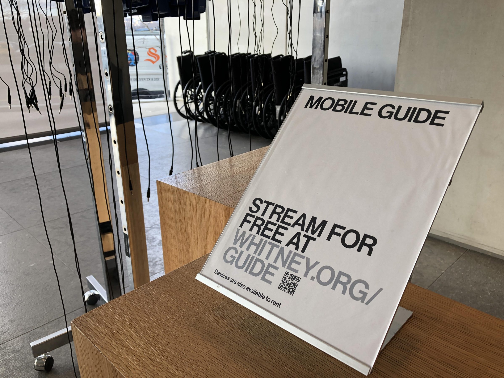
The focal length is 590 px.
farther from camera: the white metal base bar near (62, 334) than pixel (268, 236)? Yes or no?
Yes.
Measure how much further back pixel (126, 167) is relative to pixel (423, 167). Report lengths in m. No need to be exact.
0.55m.
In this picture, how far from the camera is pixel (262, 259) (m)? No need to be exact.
1.13m.
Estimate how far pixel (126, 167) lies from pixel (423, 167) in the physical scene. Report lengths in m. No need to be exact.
0.86m.
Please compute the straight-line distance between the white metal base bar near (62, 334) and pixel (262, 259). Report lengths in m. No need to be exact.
1.07m.
